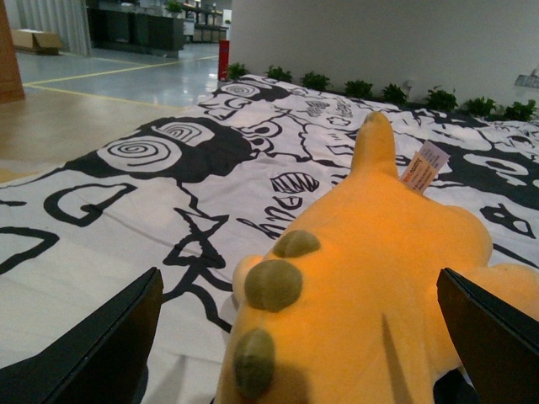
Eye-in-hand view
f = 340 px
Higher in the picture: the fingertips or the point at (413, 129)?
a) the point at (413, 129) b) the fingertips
a
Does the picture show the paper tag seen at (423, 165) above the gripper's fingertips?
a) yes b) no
a
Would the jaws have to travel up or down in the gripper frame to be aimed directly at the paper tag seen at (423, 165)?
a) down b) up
a
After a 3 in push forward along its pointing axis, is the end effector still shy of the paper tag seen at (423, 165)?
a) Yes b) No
a
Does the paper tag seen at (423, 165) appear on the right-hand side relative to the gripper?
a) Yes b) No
a
